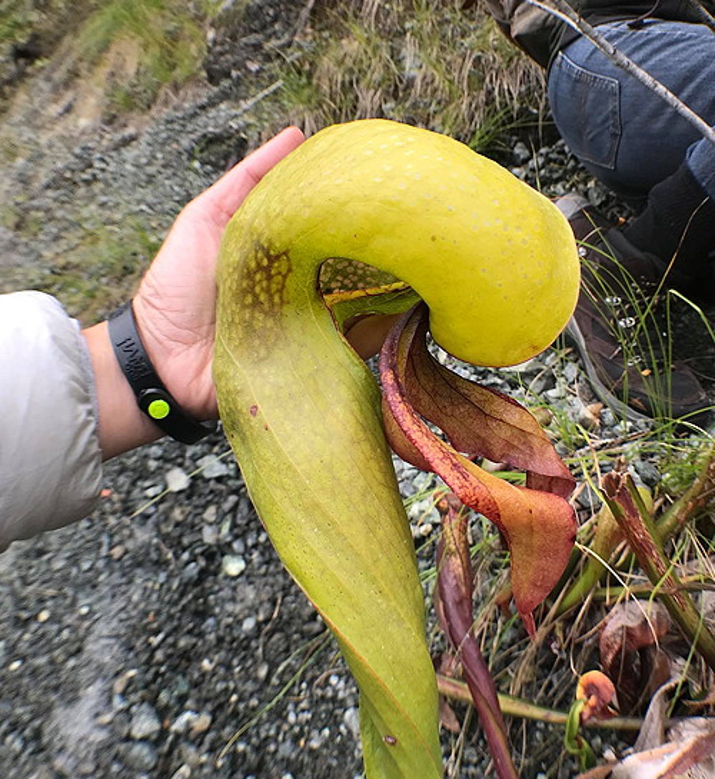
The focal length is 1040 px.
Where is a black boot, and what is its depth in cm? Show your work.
Position in the image: (625, 322)
Endpoints: (574, 196), (659, 416)
Span in pixels = sqrt((659 - 574)^2 + (416 - 196)^2) = 236 px
Real span: about 20.7 cm
Depth = focal length * real span / span in pixels = 1040 * 20.7 / 236 = 91.2 cm
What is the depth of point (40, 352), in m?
0.692
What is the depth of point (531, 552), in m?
0.536
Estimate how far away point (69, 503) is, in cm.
70.8
